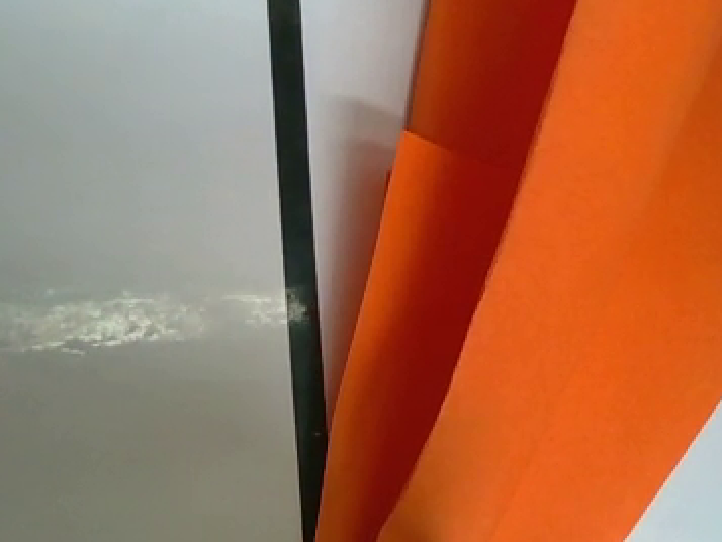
Q1. If I'm looking through this camera, how far away is the point at (464, 340)?
A1. about 9.5 centimeters

Q2. How do the paper plane @ (591, 239) and the point at (648, 288) compare, which is closer to the camera?
A2. the paper plane @ (591, 239)

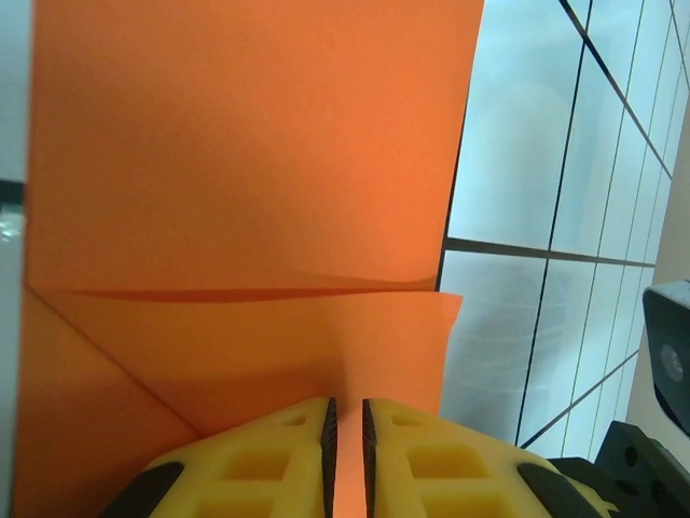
Q3. If I'm looking through this camera, how far away is the paper @ (248, 162)?
A3. about 7.4 centimeters

Q4. How do the point at (302, 357) and the point at (111, 363) compare, which is closer to the camera?
A4. the point at (111, 363)

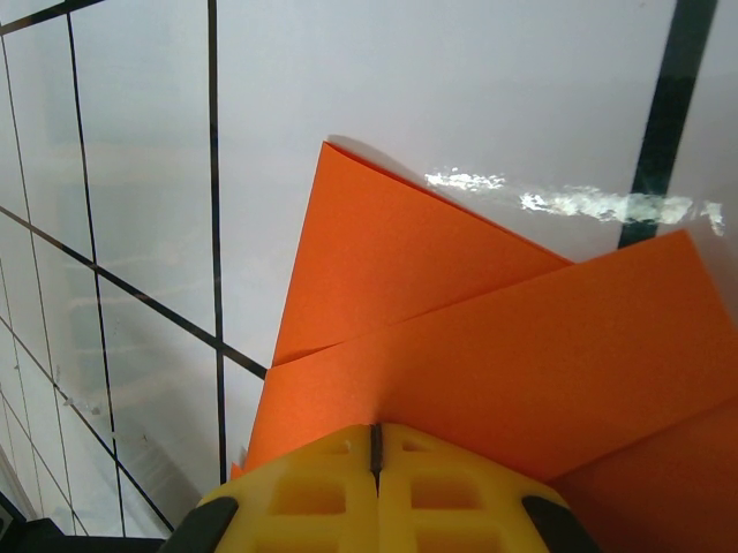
Q5. If I'm looking through this camera, how far away is the paper @ (461, 323)?
A5. about 7.6 centimeters

Q6. How do the point at (156, 304) and the point at (354, 158) compare, which is closer to the camera?
A6. the point at (354, 158)

